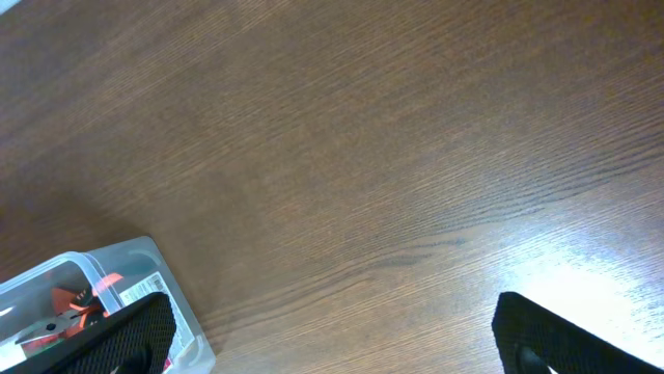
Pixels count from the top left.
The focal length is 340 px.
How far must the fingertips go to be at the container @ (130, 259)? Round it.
12 inches

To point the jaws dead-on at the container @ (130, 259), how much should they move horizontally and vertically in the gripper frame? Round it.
left by 7 inches; down by 5 inches

